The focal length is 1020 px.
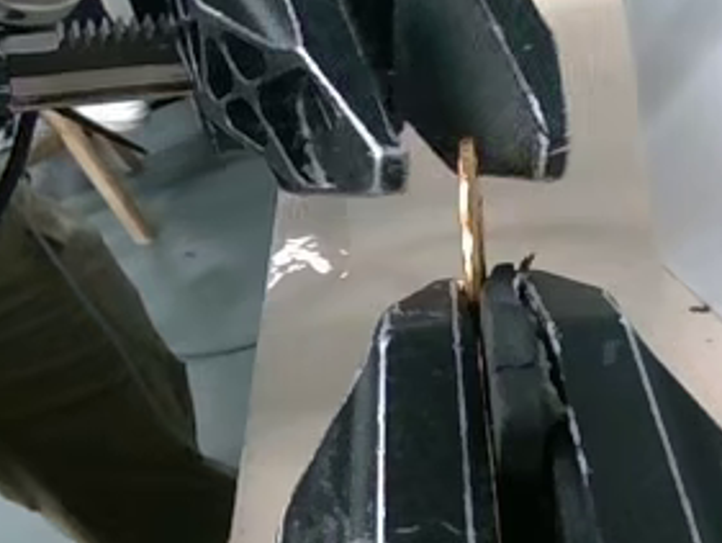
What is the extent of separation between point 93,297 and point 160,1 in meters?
0.710

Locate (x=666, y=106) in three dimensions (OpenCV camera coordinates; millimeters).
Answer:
(93, -50, 304)

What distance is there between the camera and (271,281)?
1.355 ft

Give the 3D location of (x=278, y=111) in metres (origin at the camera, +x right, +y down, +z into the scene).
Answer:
(-0.012, -0.023, 0.144)

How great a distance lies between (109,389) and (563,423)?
85.2cm

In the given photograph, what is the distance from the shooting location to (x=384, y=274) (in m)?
0.390

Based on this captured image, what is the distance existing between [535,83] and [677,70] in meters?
0.185

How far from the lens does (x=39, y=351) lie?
823mm

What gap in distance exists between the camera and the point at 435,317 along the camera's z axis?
0.267 feet

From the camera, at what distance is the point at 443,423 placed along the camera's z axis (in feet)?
0.231

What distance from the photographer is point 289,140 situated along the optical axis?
141 mm

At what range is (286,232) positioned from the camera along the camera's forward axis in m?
0.440

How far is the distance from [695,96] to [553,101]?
0.598ft

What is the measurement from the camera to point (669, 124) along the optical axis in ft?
1.007

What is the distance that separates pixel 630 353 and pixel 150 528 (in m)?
0.960

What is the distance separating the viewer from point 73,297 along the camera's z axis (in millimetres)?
840

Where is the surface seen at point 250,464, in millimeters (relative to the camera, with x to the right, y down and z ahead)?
(-36, 63, 334)
